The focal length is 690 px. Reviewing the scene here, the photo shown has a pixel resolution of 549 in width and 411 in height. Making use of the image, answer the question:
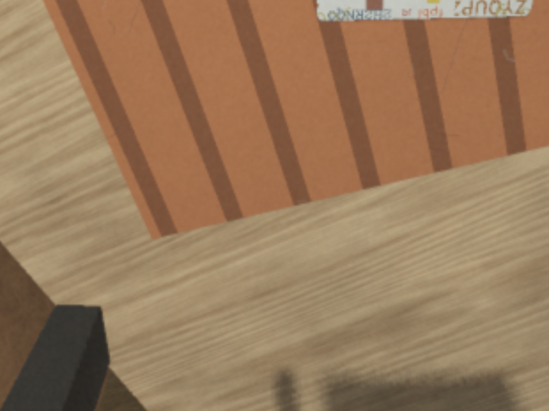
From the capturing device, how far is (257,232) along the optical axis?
13.19 inches

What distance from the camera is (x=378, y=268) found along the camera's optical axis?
1.129 ft

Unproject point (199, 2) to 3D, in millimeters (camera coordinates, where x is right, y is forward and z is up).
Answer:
(-30, 277, 82)

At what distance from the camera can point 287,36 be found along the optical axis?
283mm

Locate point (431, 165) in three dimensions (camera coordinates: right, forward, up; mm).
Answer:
(71, 313, 18)

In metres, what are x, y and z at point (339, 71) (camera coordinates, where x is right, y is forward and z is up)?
(0.027, 0.290, 0.057)

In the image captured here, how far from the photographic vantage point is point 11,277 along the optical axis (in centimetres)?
76.6

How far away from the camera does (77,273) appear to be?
35.1 centimetres

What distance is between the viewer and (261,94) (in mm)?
297

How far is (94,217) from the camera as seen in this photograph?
333mm

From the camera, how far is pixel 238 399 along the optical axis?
39.5 centimetres

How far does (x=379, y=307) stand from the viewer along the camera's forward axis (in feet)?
1.172
